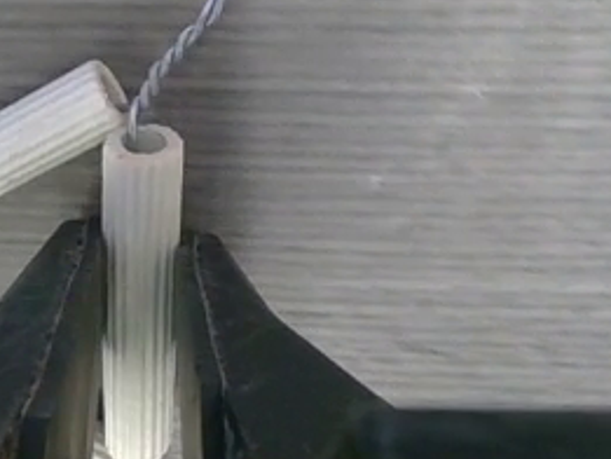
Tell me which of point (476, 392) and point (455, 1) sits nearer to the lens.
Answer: Point (455, 1) is closer.
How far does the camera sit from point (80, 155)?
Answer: 14.4 cm, roughly.
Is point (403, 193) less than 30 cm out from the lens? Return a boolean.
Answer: true
